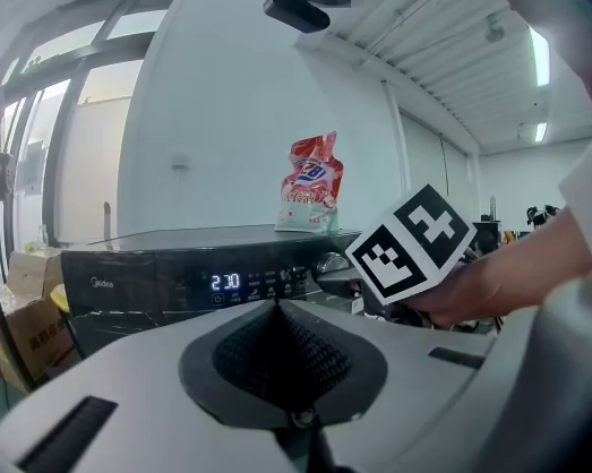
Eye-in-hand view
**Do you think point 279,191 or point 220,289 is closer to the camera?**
point 220,289

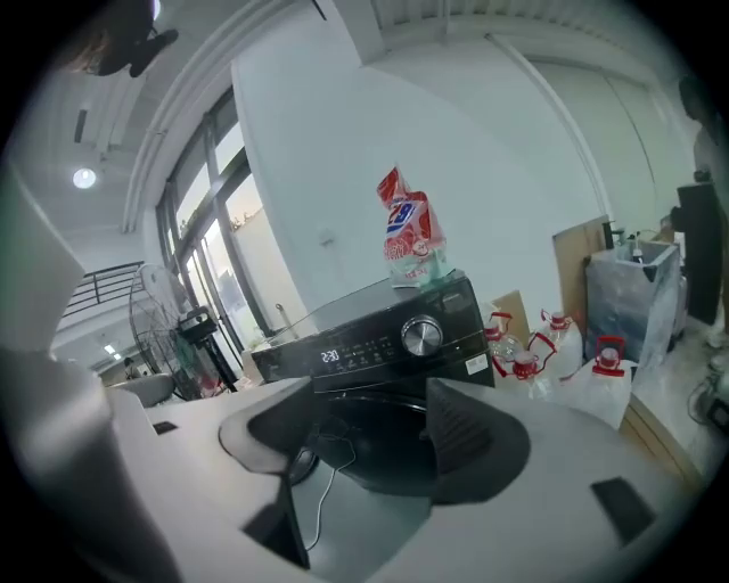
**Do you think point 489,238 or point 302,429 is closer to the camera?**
point 302,429

